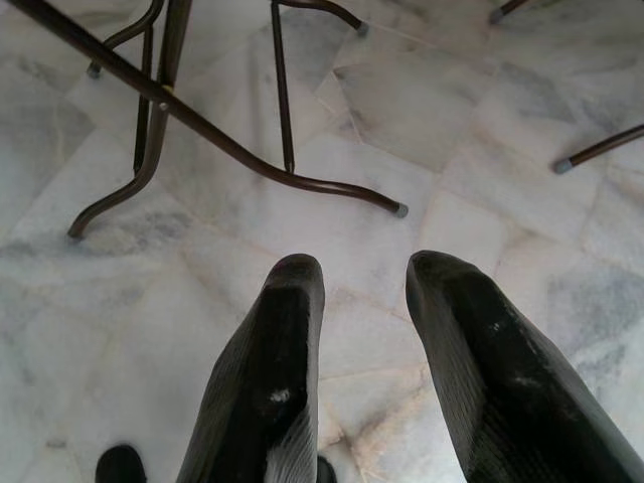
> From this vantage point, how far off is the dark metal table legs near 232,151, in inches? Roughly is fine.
Roughly 23 in from the viewpoint.
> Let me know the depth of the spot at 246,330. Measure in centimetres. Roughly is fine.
I'd estimate 7 cm.
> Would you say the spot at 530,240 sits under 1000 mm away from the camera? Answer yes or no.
Yes
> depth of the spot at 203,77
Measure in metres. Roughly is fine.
Around 0.93 m.
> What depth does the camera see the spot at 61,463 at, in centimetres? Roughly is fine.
Around 64 cm.
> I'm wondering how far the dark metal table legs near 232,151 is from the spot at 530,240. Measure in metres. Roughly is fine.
I'd say 0.56 m.
